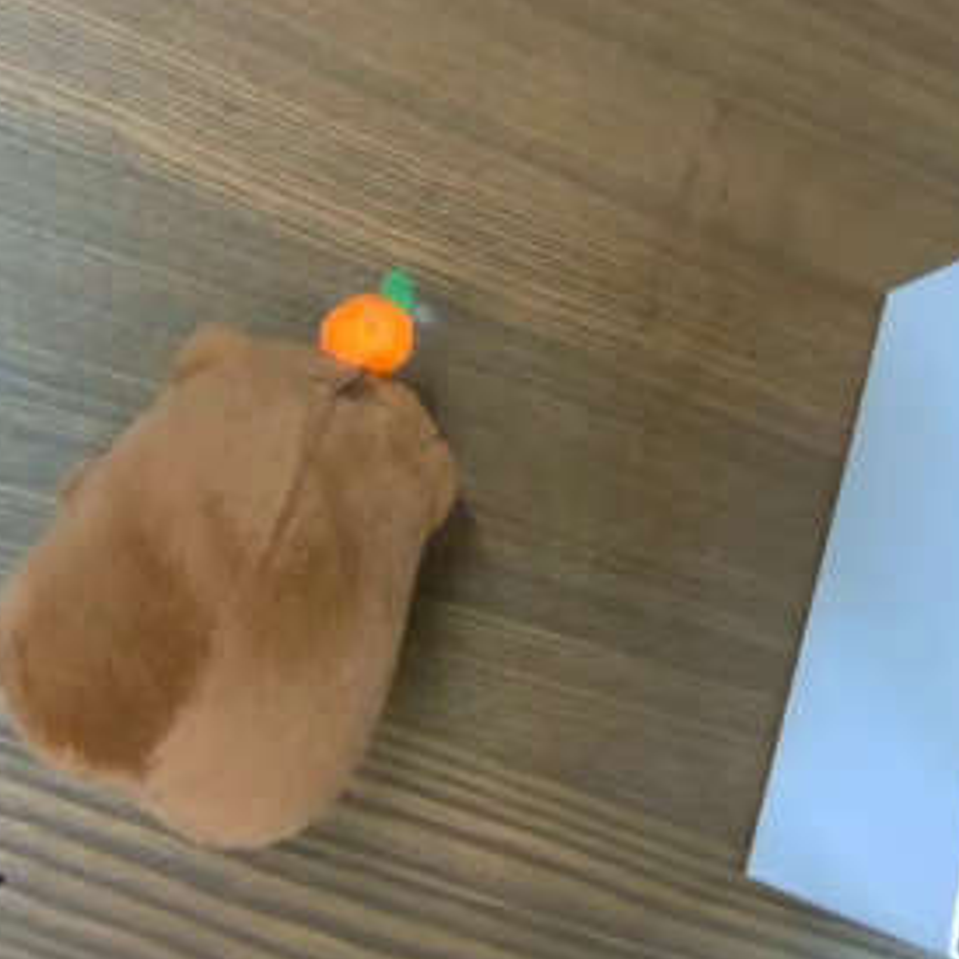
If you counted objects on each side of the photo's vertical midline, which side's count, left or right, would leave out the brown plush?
right
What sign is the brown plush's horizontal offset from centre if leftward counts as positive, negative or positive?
positive
